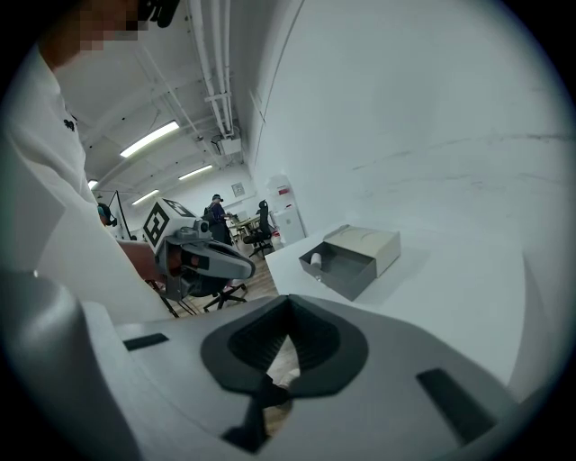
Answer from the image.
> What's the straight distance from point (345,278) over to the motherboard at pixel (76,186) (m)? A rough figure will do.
Motherboard not visible.
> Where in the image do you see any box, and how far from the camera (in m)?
(352,256), 0.41 meters
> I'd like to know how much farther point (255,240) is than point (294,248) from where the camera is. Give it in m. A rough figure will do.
1.95
